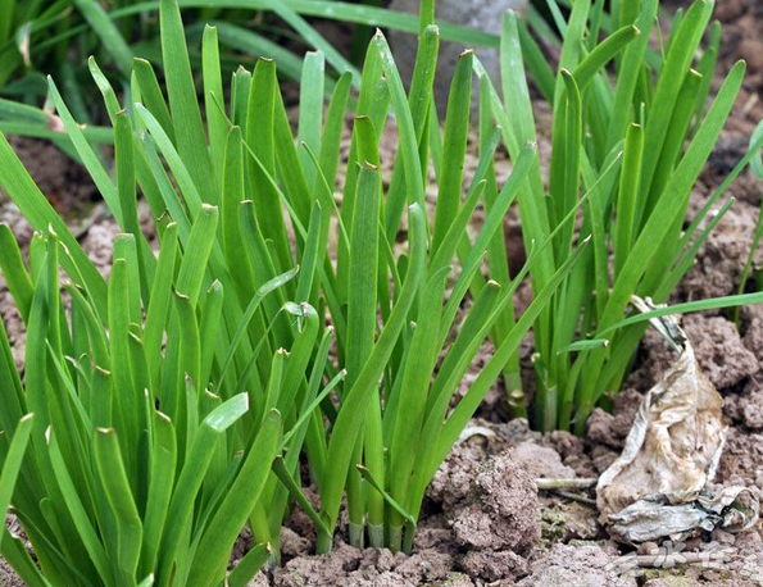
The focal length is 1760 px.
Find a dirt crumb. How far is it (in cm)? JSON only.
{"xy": [500, 509], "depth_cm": 59.1}
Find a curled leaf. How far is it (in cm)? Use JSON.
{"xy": [673, 459], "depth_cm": 62.0}
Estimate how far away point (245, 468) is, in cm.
52.7
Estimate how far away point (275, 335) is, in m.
0.59
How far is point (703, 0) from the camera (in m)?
0.62
